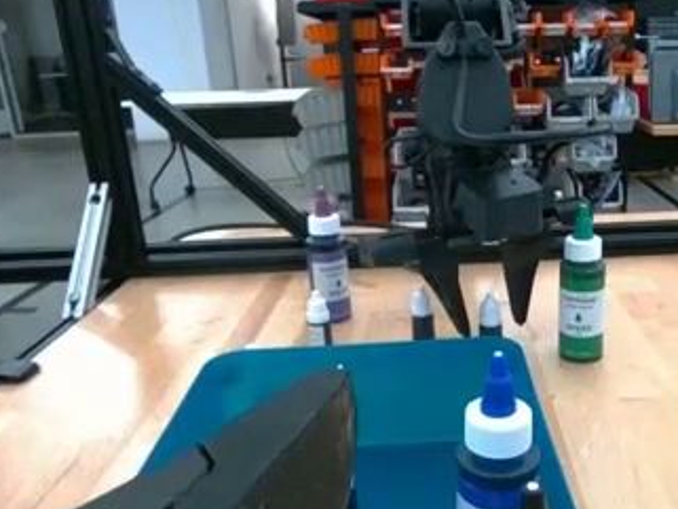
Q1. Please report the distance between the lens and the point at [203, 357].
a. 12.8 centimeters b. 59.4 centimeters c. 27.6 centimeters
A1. b

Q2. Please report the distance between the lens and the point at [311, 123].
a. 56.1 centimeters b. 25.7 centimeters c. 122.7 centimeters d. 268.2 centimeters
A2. d

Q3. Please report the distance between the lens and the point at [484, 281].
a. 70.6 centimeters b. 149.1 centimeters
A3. a

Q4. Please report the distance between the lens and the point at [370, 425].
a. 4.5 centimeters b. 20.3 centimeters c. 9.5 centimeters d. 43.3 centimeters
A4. d

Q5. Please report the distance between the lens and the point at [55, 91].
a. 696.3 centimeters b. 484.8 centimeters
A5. b

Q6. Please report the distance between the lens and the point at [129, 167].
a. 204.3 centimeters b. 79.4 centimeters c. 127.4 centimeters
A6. b

